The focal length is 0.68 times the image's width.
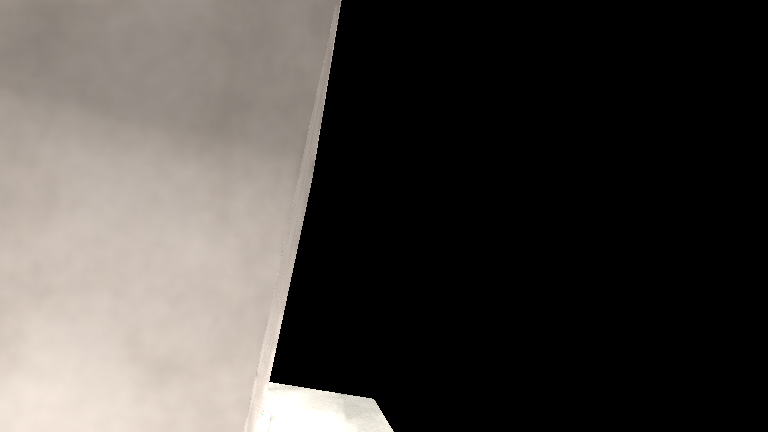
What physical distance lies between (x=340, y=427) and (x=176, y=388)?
210.91 inches

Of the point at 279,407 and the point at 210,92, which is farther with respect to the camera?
the point at 279,407

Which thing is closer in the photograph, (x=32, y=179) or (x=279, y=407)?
(x=32, y=179)

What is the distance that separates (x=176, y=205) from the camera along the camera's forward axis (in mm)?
1517

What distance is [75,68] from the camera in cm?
151.1

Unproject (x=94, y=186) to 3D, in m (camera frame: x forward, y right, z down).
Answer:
(1.487, -0.814, -0.083)

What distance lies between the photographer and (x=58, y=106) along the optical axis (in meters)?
1.49

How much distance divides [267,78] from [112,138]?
0.47m

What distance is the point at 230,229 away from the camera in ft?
5.03

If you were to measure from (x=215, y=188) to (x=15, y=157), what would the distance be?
0.54 meters

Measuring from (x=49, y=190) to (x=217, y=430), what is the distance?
0.81 meters

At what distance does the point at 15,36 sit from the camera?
4.903 feet

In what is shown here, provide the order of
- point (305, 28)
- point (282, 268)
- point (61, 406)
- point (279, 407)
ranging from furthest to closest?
point (279, 407) → point (282, 268) → point (305, 28) → point (61, 406)

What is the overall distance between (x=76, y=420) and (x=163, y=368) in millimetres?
252

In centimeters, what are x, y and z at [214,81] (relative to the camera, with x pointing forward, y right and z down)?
(157.1, -50.3, -40.0)

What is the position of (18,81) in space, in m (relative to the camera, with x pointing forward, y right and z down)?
(1.483, -1.025, -0.377)

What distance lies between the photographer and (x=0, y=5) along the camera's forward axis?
4.910 feet

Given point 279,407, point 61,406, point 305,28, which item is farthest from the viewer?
point 279,407

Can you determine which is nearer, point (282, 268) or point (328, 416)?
point (282, 268)

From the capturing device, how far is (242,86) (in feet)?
5.19

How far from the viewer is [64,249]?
1.46 m

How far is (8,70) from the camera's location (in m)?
1.48

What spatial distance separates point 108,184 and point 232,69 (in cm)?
48.5
